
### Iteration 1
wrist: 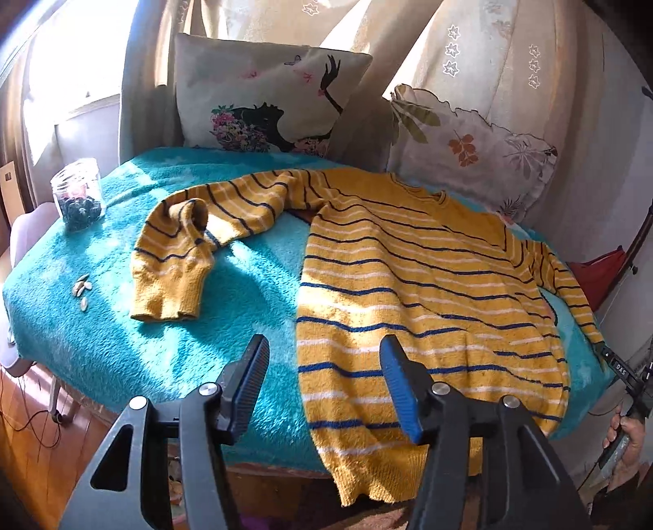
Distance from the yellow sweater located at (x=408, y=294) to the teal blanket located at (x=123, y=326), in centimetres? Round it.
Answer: 28 centimetres
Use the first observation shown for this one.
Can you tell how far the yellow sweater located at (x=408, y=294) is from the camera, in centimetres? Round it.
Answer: 25 centimetres

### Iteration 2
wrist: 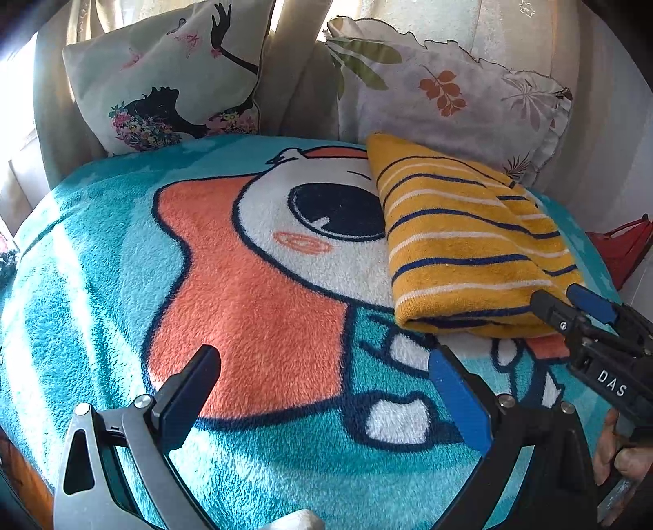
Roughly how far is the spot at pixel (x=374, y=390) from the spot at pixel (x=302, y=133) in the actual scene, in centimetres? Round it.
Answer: 43 centimetres
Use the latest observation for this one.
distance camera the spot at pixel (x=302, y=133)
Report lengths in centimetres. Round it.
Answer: 40 centimetres
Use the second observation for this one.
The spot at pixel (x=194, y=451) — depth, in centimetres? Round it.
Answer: 9 centimetres
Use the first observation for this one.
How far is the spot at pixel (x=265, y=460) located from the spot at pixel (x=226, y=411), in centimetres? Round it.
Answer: 13 centimetres
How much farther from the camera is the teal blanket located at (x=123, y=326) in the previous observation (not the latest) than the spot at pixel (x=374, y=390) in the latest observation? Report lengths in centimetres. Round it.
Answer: 3 centimetres
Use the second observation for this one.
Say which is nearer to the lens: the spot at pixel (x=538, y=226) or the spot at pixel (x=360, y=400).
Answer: The spot at pixel (x=360, y=400)
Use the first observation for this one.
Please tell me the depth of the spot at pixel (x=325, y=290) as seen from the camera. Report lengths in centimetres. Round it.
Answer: 23 centimetres
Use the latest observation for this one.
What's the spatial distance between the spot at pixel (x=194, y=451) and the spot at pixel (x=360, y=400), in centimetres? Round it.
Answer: 10 centimetres
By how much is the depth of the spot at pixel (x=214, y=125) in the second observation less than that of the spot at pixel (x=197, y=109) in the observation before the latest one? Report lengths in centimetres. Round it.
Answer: 5 centimetres
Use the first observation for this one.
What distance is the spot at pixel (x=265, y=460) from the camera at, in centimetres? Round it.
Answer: 15 centimetres
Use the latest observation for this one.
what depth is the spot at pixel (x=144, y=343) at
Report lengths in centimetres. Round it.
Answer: 13 centimetres
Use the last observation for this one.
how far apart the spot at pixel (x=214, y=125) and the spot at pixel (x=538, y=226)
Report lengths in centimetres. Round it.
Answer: 44 centimetres
